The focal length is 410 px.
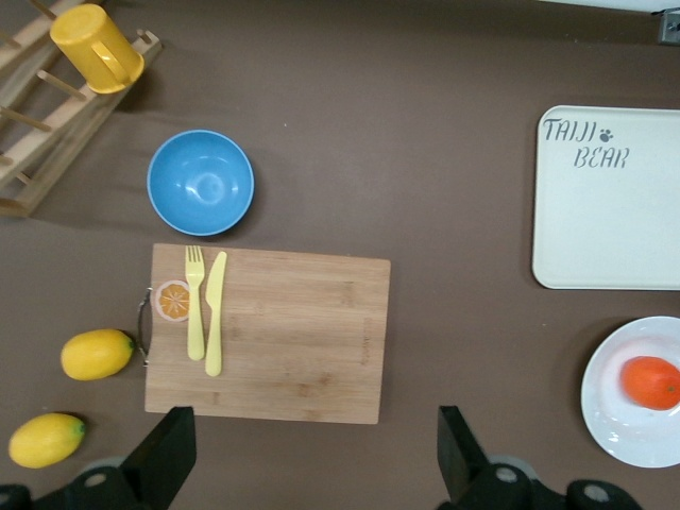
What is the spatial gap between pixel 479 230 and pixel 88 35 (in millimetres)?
540

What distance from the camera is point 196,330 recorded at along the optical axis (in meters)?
0.568

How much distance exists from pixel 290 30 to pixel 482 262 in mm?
430

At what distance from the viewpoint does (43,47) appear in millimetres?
532

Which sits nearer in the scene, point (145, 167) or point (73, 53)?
point (73, 53)

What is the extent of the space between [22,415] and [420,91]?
0.728m

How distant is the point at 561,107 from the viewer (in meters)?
0.594

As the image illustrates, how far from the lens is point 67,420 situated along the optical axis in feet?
1.815

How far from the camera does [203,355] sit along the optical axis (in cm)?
57.1

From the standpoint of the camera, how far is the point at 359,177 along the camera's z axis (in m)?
0.587

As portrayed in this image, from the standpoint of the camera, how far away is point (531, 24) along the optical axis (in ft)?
1.940

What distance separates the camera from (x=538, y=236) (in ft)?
1.967

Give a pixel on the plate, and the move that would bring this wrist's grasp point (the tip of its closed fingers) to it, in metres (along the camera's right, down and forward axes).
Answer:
[611,409], offset (0.416, 0.165, 0.454)

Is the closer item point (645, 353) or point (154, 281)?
point (154, 281)

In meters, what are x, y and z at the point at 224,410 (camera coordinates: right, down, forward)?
(-0.168, 0.214, 0.581)

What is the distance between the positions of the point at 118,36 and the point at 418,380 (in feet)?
1.933

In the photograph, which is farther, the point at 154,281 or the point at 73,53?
the point at 154,281

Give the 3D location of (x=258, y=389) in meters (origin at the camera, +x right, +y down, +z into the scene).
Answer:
(-0.120, 0.184, 0.581)
